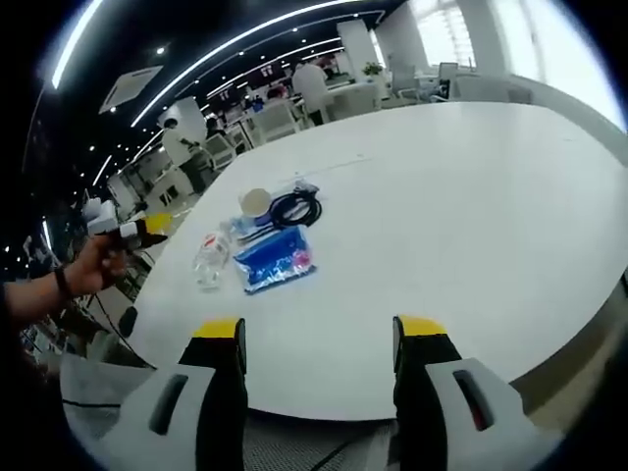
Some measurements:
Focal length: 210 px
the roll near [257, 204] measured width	0.07 meters.
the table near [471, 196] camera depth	0.31 meters.
